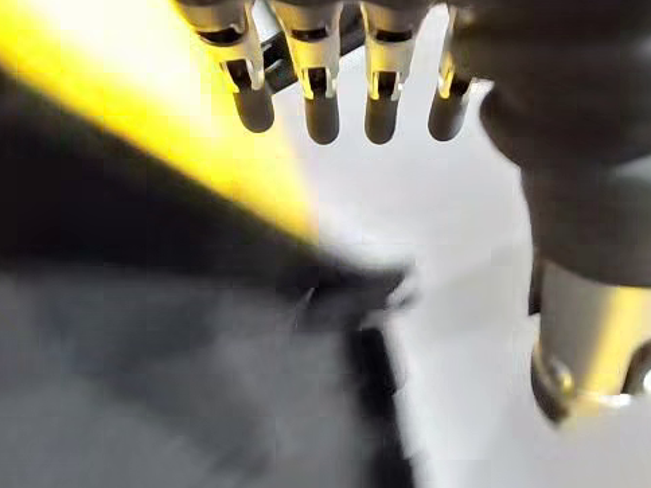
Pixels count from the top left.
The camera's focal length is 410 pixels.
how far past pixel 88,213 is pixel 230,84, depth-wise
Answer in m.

0.023 m.

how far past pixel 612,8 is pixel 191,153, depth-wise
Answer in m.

0.091 m.

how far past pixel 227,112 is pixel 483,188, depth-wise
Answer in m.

0.425 m.

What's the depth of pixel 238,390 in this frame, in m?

0.112 m.

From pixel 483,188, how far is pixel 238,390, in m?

0.597 m.

